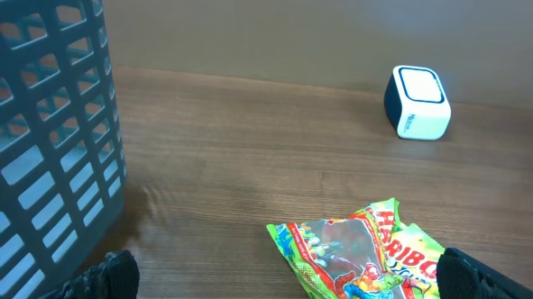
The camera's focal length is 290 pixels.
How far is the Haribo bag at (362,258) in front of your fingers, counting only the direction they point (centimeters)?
13.1
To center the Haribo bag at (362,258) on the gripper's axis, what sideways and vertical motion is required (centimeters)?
right by 6.7, down by 12.4
